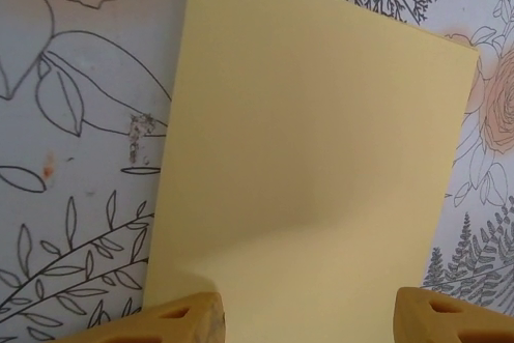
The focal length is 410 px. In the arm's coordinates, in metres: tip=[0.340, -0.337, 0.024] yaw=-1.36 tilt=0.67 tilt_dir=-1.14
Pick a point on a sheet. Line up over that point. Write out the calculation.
Sheet: at (315, 178)
Spot straight below the gripper: (278, 284)
Error right in the picture ~ 0.012 m
Error up in the picture ~ 0.025 m
Picture right, in the arm's axes = (cos(yaw), sin(yaw)) = (cos(-1.36), sin(-1.36)) = (0.209, -0.978)
Picture up, in the arm's axes = (-sin(yaw), cos(yaw)) = (0.978, 0.209)
Move = error right * picture right + error up * picture up = 0.012 * (0.209, -0.978) + 0.025 * (0.978, 0.209) = (0.027, -0.007) m
Target = tip + move = (0.340, -0.337) + (0.027, -0.007) = (0.367, -0.344) m
Distance to move = sqrt(0.027**2 + (-0.007)**2) = 0.028 m
Lined up already (within 0.02 m)? 0.028 >= 0.02, so no
